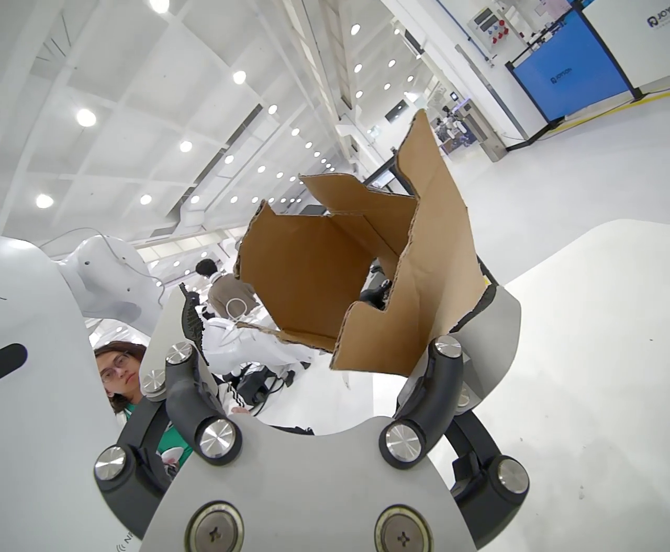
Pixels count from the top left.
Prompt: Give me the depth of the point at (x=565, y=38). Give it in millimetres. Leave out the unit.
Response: 2211

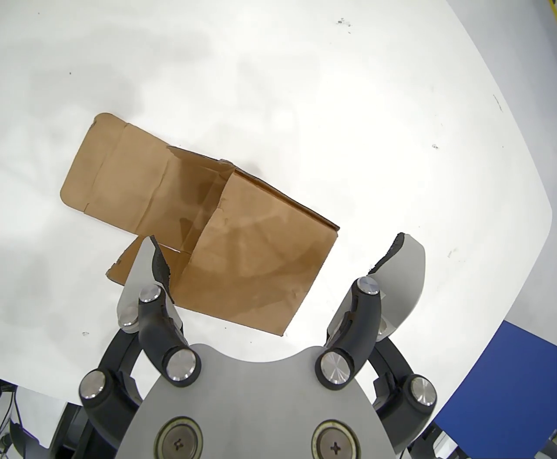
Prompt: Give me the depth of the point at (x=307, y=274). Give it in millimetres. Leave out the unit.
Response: 139

